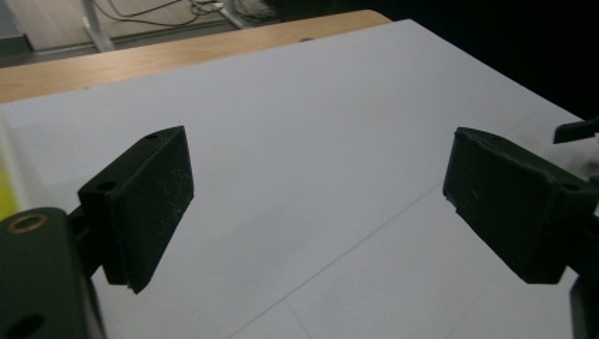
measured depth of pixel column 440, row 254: 27.0 cm.
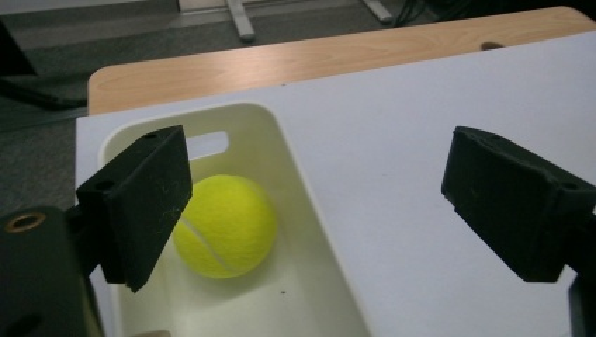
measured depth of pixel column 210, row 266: 18.0 cm.
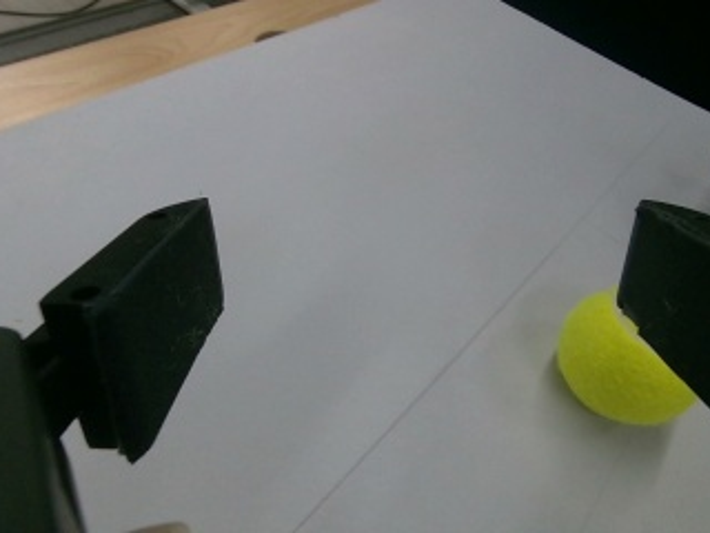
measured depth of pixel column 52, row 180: 29.8 cm.
